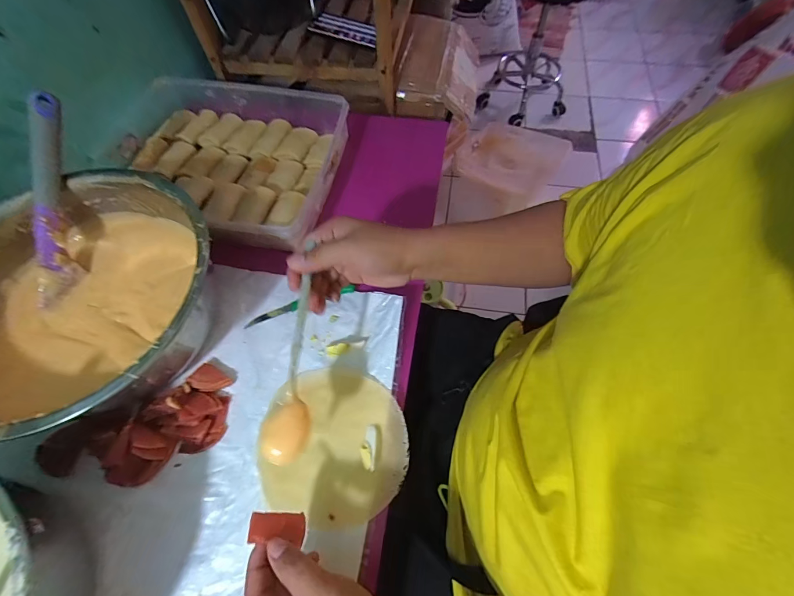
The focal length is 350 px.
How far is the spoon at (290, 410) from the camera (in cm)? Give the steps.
Edges: (311, 274), (262, 457)
True size parallel to the image plane ≈ 18.5 cm
Size in the image = √((311 - 262)² + (457 - 274)²) = 189 px
Distance from the camera = focal length · true size / size in the image = 350 · 18.5 / 189 = 34.3 cm
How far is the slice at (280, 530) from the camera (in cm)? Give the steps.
Edges: (249, 526), (305, 531)
True size parallel to the image plane ≈ 5.0 cm
Size in the image = √((305 - 249)² + (531 - 526)²) = 56 px
Distance from the camera = focal length · true size / size in the image = 350 · 5.0 / 56 = 31.2 cm
